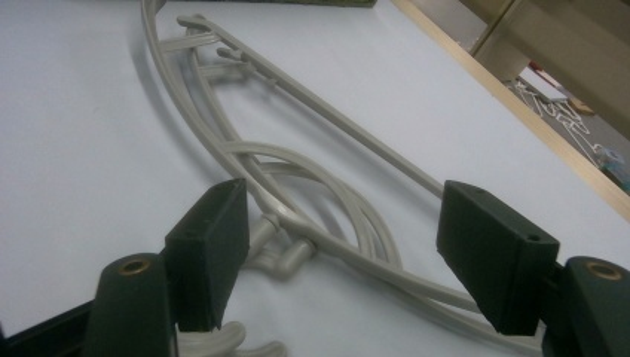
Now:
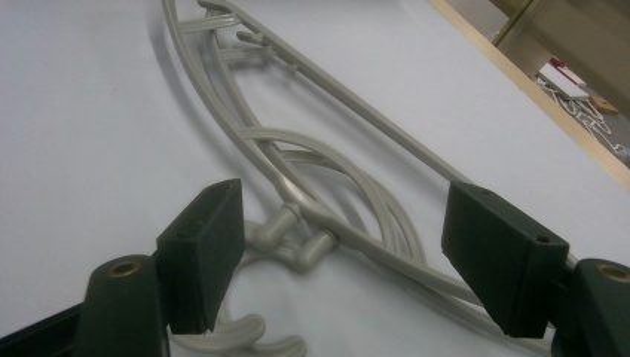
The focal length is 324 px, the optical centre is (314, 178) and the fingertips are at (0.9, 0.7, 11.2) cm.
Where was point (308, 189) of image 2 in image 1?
[286, 200]
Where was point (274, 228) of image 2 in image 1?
[254, 237]
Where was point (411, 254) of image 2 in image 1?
[387, 259]
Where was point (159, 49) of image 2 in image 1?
[141, 68]
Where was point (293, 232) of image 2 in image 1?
[273, 241]
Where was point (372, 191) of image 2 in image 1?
[348, 199]
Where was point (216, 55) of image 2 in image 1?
[196, 72]
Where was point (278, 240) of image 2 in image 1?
[259, 249]
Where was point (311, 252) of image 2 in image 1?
[290, 260]
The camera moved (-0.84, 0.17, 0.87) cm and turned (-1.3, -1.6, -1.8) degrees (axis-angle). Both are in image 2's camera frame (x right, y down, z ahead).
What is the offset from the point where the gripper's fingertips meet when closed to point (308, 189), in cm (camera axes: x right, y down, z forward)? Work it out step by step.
Same point in image 1: (286, 200)
Lens distortion: small
Without the rotation = (286, 200) rotated by (1.3, 1.6, 1.8) degrees = (295, 192)
Shift in x = 295 - 308 = -13 px
Pixels from centre = 295 - 314 = -19 px
Depth = (focal length × move right - pixels from centre × move ahead) / shift = (324 × (-0.84) - (-19) × 0.87) / (-13) = (-272.16 - (-16.53)) / (-13) = -255.63 / (-13) = 19.7 cm
Right of the camera = (x - centre x) × depth / focal length = (308 - 314) × 19.7 / 324 = -0.4 cm
Down from the camera = (y - centre y) × depth / focal length = (189 - 178) × 19.7 / 324 = 0.7 cm
Offset = (right, down, depth) - fingertips = (-0.4, 0.7, 19.7) - (0.9, 0.7, 11.2) = (-1.3, 0.0, 8.5) cm
Is that point where the fingertips would close? no
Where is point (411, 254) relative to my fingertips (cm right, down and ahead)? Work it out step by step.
Same point in image 1: (387, 259)
Lens distortion: small
Without the rotation = (387, 259) rotated by (1.3, 1.6, 1.8) degrees = (394, 254)
Shift in x = 394 - 411 = -17 px
Pixels from centre = 394 - 314 = 80 px
Depth = (focal length × move right - pixels from centre × move ahead) / shift = (324 × (-0.84) - 80 × 0.87) / (-17) = (-272.16 - 69.6) / (-17) = -341.76 / (-17) = 20.1 cm
Right of the camera = (x - centre x) × depth / focal length = (411 - 314) × 20.1 / 324 = 6.0 cm
Down from the camera = (y - centre y) × depth / focal length = (254 - 178) × 20.1 / 324 = 4.7 cm
Offset = (right, down, depth) - fingertips = (6.0, 4.7, 20.1) - (0.9, 0.7, 11.2) = (5.1, 4.0, 8.9) cm
Is that point where the fingertips would close? no
